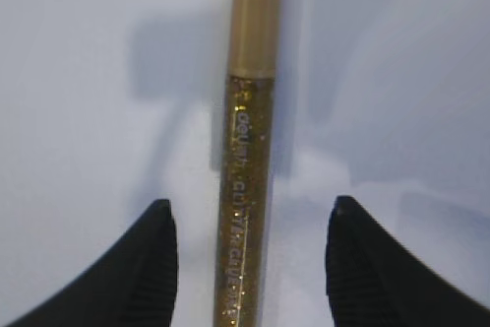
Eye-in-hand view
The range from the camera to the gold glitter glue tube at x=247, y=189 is 14 cm.
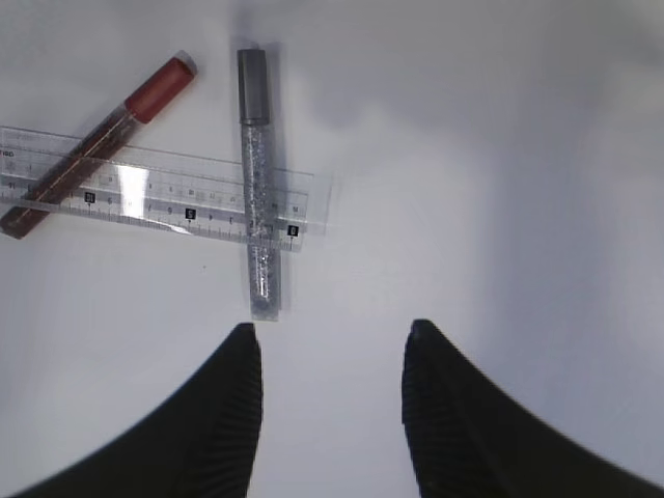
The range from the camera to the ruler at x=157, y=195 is 24 cm.
